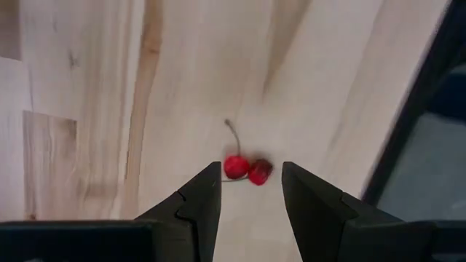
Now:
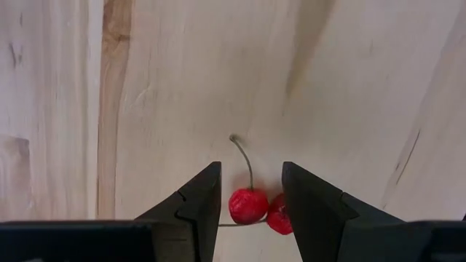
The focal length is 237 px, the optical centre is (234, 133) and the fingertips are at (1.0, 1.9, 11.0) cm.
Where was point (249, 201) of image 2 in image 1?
[237, 164]
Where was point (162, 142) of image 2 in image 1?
[177, 125]
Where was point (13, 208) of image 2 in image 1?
[60, 170]
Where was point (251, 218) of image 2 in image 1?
[238, 175]
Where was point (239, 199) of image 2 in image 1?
[230, 163]
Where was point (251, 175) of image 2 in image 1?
[239, 148]
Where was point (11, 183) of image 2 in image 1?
[60, 153]
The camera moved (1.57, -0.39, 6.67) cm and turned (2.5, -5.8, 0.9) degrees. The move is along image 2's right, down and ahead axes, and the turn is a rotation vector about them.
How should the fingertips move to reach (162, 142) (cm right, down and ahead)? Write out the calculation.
Same point in image 1: (177, 125)
Lens distortion: small
Corrected for the turn = (177, 125) rotated by (-2.5, 5.8, -0.9) degrees = (202, 136)
Parallax in x = 202 - 162 = 40 px
Pixels from centre = 202 - 234 = -32 px
Depth = (focal length · move right - pixels from centre · move ahead) / parallax = (237 · 1.57 - (-32) · 6.67) / 40 = (372.09 - (-213.44)) / 40 = 585.53 / 40 = 14.6 cm
Right of the camera = (x - centre x) · depth / focal length = (162 - 234) · 14.6 / 237 = -4.4 cm
Down from the camera = (y - centre y) · depth / focal length = (142 - 133) · 14.6 / 237 = 0.6 cm
From the fingertips = (right, down, depth) - fingertips = (-4.4, 0.6, 14.6) - (1.0, 1.9, 11.0) = (-5.4, -1.3, 3.6) cm
Between the fingers? no
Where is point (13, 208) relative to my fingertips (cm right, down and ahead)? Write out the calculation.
Same point in image 1: (60, 170)
Lens distortion: small
Corrected for the turn = (60, 170) rotated by (-2.5, 5.8, -0.9) degrees = (94, 180)
Parallax in x = 94 - 13 = 81 px
Pixels from centre = 94 - 234 = -140 px
Depth = (focal length · move right - pixels from centre · move ahead) / parallax = (237 · 1.57 - (-140) · 6.67) / 81 = (372.09 - (-933.8)) / 81 = 1305.89 / 81 = 16.1 cm
Right of the camera ≈ -15.2 cm
Down from the camera ≈ 5.2 cm
From the fingertips = (right, down, depth) - fingertips = (-15.2, 5.2, 16.1) - (1.0, 1.9, 11.0) = (-16.2, 3.3, 5.1) cm
Between the fingers? no
